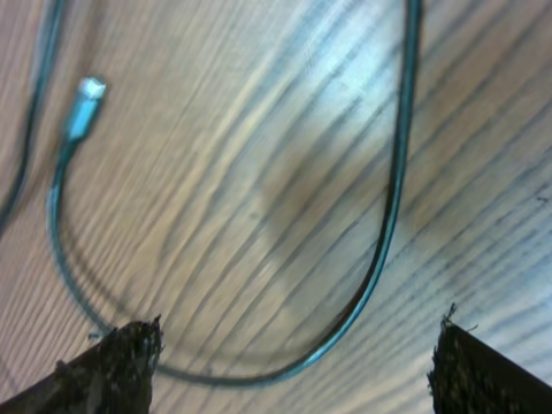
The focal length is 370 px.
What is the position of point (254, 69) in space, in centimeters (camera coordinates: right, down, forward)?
(-0.8, -5.0, 13.7)

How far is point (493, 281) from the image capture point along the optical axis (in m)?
0.132

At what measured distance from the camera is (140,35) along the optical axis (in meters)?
0.148

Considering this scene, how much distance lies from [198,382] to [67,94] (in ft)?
0.511

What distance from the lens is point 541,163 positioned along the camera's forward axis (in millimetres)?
114

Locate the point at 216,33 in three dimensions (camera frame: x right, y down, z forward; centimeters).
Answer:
(-2.1, -6.3, 13.7)

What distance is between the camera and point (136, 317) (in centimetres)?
20.3

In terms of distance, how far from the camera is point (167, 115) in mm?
155

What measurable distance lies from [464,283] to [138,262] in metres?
0.148

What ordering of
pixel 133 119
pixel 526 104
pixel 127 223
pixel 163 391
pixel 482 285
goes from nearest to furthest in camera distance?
1. pixel 526 104
2. pixel 482 285
3. pixel 133 119
4. pixel 127 223
5. pixel 163 391

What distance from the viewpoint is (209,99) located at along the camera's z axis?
0.146m

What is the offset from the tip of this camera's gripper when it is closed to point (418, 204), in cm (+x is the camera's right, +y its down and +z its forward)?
(4.5, -3.5, 3.7)

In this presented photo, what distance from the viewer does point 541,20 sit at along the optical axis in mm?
102

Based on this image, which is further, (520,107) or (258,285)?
(258,285)

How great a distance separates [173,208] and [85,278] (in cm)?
7.6

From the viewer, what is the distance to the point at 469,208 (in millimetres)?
126

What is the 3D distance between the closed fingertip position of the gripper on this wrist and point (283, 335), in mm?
82

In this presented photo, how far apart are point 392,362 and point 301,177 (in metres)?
0.089

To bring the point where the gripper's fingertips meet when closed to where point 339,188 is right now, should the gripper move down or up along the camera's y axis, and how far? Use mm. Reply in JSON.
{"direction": "up", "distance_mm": 41}

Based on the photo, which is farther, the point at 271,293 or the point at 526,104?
the point at 271,293

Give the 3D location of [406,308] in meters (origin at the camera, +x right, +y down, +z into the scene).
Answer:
(0.053, 0.041, 0.147)

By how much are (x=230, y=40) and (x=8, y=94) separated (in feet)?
0.384

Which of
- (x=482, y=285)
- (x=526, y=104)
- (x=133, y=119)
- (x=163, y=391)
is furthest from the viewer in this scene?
(x=163, y=391)

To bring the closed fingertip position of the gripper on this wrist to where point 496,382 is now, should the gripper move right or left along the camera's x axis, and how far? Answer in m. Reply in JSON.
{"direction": "right", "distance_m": 0.034}

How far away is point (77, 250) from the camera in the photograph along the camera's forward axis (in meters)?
0.200

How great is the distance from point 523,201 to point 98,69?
0.562 ft
